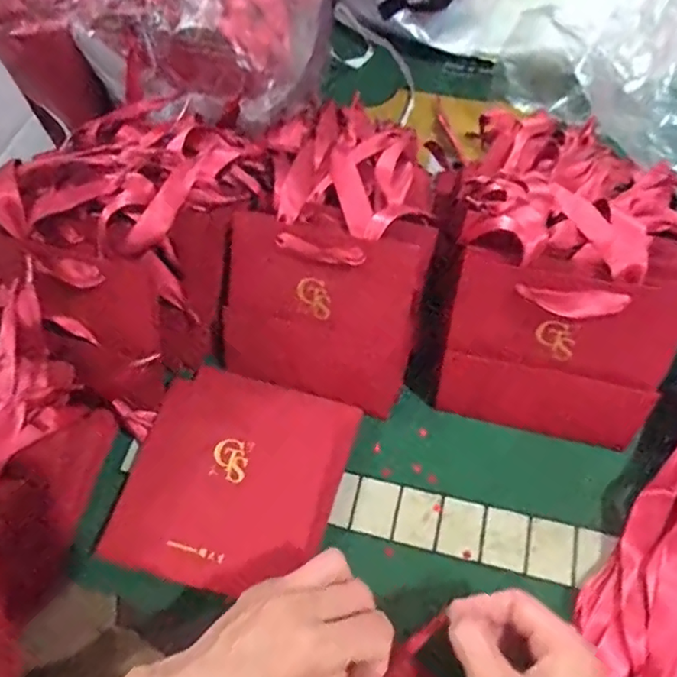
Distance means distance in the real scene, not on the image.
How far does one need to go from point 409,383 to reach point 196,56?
296 mm

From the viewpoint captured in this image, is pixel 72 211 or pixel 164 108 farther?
pixel 164 108

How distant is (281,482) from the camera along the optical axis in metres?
0.40

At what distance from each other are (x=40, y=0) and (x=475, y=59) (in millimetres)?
423

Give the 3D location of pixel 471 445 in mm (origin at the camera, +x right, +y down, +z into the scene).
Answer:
(101, 81, 428)

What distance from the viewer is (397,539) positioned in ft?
1.32

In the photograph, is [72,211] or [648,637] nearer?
[648,637]

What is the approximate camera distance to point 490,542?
1.304ft

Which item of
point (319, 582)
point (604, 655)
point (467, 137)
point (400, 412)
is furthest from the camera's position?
point (467, 137)

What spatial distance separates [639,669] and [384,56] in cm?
61.1

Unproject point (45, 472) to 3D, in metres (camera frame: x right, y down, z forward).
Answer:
(-0.200, 0.092, 0.386)

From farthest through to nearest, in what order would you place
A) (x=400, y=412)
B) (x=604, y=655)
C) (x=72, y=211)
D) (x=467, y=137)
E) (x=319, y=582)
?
1. (x=467, y=137)
2. (x=400, y=412)
3. (x=72, y=211)
4. (x=604, y=655)
5. (x=319, y=582)

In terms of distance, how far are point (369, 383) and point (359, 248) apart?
0.10m

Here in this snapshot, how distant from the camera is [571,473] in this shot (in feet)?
1.35

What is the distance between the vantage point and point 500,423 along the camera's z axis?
432 mm

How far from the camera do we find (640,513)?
0.37 meters

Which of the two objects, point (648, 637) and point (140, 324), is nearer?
point (648, 637)

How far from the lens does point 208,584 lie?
383mm

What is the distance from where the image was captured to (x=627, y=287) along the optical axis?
34.5 cm

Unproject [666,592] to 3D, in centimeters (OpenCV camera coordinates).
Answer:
(20.6, 16.0, 35.6)

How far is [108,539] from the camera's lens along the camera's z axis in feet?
1.32

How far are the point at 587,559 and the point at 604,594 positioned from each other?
26mm

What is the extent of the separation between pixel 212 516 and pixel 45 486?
11.6 centimetres
